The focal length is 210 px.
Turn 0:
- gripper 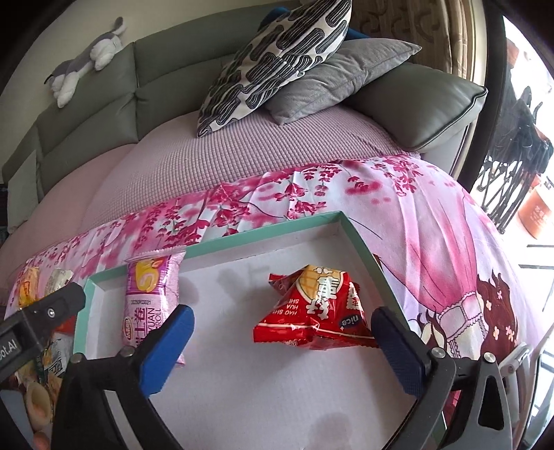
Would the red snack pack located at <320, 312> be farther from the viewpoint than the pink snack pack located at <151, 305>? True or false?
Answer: False
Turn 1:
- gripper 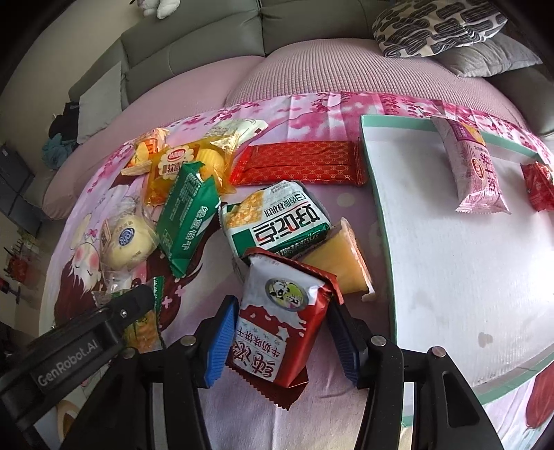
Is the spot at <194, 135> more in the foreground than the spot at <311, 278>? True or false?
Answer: False
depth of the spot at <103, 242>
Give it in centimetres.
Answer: 14.4 centimeters
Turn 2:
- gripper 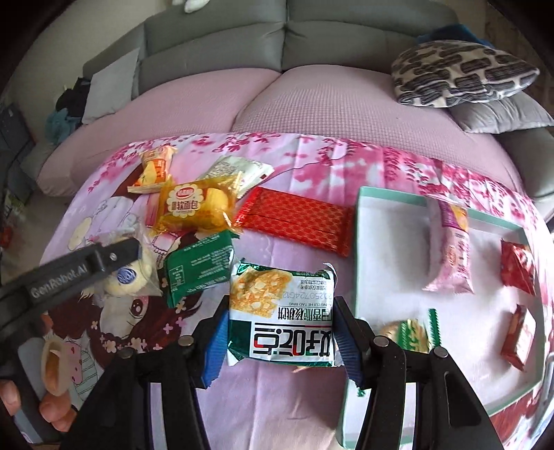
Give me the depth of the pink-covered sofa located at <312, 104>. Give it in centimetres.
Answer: 35.1 centimeters
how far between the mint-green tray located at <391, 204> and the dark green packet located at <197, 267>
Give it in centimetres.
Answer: 20.2 centimeters
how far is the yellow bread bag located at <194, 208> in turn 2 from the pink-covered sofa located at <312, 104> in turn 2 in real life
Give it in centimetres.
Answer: 32.2 centimeters
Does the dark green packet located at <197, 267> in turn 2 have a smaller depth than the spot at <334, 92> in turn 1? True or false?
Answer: True
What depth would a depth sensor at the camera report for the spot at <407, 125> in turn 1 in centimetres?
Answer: 15.4 centimeters
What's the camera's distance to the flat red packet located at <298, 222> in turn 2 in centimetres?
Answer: 20.8 centimeters
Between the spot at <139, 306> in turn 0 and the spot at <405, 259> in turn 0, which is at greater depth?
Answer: The spot at <405, 259> in turn 0
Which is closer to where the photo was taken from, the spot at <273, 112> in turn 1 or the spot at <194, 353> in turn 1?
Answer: The spot at <194, 353> in turn 1
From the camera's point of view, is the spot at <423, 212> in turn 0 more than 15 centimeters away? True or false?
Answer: True
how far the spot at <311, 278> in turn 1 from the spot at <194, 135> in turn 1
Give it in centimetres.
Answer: 27.3 centimeters
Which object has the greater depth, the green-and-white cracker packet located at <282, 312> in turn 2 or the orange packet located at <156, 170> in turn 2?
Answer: The orange packet
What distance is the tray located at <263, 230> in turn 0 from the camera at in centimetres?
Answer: 18.5 centimeters
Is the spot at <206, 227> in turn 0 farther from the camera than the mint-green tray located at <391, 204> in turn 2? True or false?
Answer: True
